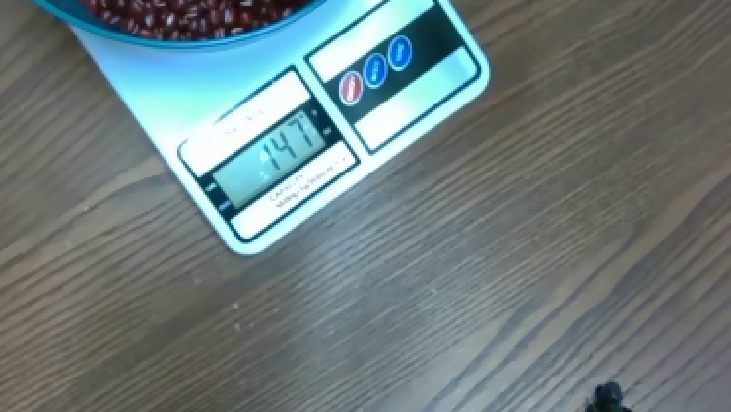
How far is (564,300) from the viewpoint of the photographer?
336 millimetres

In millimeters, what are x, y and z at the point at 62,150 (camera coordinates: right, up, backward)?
(-150, 27, -299)

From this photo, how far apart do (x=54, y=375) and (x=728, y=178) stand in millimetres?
353

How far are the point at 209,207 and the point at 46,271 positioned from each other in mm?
89

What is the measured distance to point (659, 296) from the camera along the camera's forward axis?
34.4cm

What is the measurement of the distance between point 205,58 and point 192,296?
4.53 inches

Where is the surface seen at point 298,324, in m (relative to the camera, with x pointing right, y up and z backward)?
(-0.034, -0.058, -0.315)

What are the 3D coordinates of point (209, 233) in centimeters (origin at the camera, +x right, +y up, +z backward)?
(-7.7, -1.4, -30.9)

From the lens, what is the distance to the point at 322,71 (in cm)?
30.0

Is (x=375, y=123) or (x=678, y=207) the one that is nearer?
(x=375, y=123)

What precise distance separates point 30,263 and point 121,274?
0.148 ft

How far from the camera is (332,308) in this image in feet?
1.042

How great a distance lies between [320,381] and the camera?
31.5cm

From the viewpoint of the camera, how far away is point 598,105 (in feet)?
1.122

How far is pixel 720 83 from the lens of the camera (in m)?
0.352

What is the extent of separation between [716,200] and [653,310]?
0.214ft

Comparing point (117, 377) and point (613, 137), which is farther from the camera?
point (613, 137)

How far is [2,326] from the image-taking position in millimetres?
292

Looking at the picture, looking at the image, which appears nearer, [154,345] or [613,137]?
[154,345]

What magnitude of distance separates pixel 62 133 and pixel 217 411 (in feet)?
0.516

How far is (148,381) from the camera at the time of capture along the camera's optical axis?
30.2 cm
